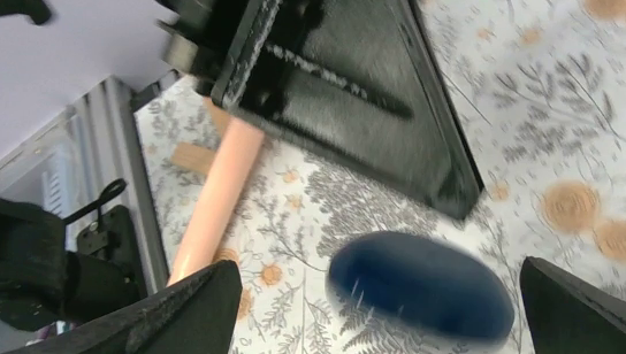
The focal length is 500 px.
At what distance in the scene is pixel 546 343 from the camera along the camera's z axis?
0.388ft

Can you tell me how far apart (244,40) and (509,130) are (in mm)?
281

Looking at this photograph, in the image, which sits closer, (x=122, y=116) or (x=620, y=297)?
(x=620, y=297)

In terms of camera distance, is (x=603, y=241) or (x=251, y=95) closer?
(x=251, y=95)

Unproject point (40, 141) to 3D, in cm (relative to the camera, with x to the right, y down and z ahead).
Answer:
(-35.0, -4.4, 70.4)

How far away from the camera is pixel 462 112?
16.04 inches

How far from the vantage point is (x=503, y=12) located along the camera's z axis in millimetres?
427

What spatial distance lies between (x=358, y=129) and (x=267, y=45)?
0.04 meters

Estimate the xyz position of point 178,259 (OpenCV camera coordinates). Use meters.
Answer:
(-0.117, 0.074, 0.460)

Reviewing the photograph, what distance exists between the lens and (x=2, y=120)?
2.290 feet

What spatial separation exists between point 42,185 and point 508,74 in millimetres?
566

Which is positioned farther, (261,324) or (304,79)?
(261,324)

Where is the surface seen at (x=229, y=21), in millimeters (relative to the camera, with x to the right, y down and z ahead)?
(-26, -49, 166)

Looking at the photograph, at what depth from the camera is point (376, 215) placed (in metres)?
0.41

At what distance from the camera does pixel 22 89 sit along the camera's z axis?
67.5 cm

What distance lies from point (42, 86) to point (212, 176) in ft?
1.11

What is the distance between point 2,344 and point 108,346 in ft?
1.92

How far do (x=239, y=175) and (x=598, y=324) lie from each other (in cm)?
40.5

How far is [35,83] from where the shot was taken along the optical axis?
672 mm

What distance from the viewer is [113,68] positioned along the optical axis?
2.257 feet

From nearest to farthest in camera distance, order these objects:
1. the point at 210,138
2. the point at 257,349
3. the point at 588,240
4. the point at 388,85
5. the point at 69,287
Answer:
1. the point at 388,85
2. the point at 588,240
3. the point at 257,349
4. the point at 69,287
5. the point at 210,138

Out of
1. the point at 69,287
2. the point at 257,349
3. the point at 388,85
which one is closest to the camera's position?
the point at 388,85

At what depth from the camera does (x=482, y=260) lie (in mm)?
347
